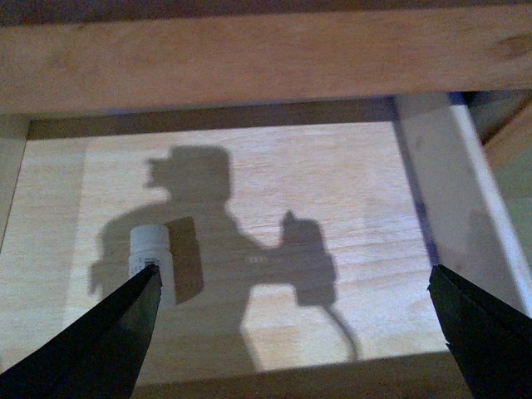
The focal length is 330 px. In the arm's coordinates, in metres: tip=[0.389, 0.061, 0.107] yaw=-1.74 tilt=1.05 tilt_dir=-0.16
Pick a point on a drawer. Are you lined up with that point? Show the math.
Drawer: at (320, 208)
Going straight down, the gripper lands at: (280, 341)
Gap right in the picture ≈ 0.033 m
Gap up in the picture ≈ 0.100 m
Picture right, in the arm's axes = (cos(yaw), sin(yaw)) = (cos(-1.74), sin(-1.74)) = (-0.168, -0.986)
Picture up, in the arm's axes = (-sin(yaw), cos(yaw)) = (0.986, -0.168)
Move = gap right × picture right + gap up × picture up = 0.033 × (-0.168, -0.986) + 0.100 × (0.986, -0.168) = (0.093, -0.049) m
Target = tip + move = (0.389, 0.061) + (0.093, -0.049) = (0.482, 0.012) m
Length of the move = √(0.093² + (-0.049)²) = 0.105 m
Lined up (within 0.02 m)? 0.105 ≥ 0.02, so no
